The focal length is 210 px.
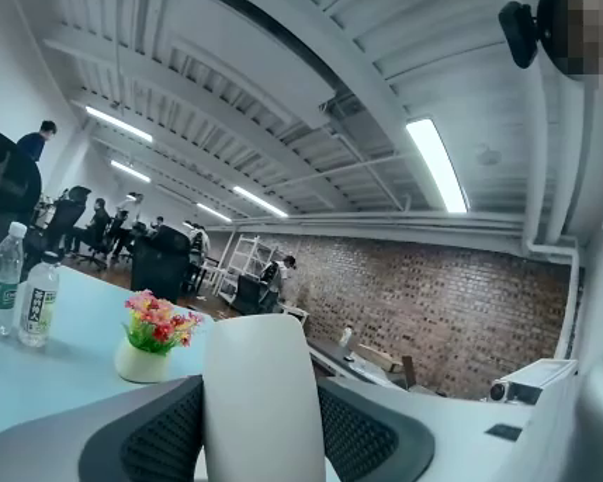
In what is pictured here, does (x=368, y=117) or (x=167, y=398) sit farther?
(x=368, y=117)

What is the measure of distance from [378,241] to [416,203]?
86.5cm

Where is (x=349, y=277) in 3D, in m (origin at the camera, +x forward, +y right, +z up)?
(3.639, 0.833, -0.617)

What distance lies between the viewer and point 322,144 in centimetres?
284.8

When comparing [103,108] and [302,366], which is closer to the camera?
[302,366]

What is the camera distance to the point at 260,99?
1.91 meters

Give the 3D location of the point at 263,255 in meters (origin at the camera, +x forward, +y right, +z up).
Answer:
(5.312, -0.957, -0.348)

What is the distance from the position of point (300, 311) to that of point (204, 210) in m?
3.60

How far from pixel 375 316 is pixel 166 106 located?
457.0cm

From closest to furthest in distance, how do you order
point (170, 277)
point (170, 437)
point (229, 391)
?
point (170, 437), point (229, 391), point (170, 277)

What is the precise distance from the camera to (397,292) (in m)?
2.98

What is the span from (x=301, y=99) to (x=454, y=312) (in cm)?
291.5

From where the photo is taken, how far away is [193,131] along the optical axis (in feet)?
10.86

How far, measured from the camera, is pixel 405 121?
1406mm

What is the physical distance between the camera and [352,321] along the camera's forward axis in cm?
321.6

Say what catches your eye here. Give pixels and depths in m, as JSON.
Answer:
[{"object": "white handset", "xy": [263, 463], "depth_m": 0.055}]

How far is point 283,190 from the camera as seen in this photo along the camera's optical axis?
4.47 metres

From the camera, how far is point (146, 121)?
10.051 feet
